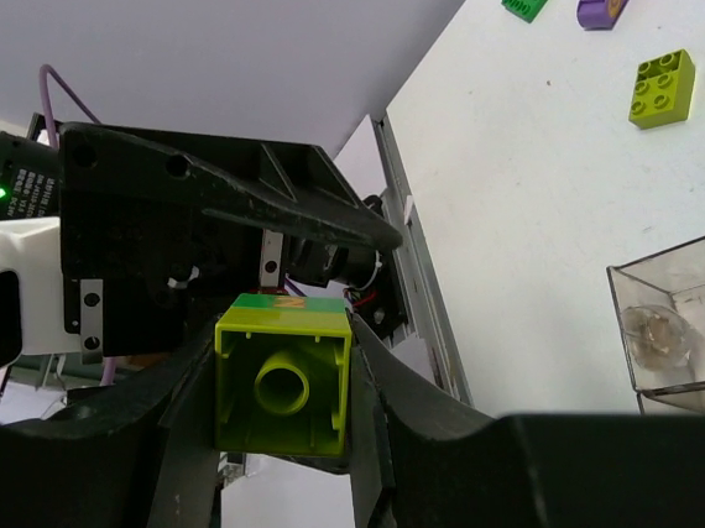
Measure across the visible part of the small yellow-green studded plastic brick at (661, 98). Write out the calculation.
Actual span ≈ 5.3 cm
Edge pixels: (657, 126), (669, 53)
Apparent span = sqrt((669 - 657)^2 + (126 - 53)^2) = 74 px
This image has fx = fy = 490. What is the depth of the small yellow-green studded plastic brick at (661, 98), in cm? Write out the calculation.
Depth = focal length * actual span / apparent span = 490 * 5.3 / 74 = 35.1 cm
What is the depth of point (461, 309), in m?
0.51
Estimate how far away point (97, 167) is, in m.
0.17
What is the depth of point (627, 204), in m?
0.37
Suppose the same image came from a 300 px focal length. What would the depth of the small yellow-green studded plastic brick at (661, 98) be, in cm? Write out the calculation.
Depth = focal length * actual span / apparent span = 300 * 5.3 / 74 = 21.5 cm
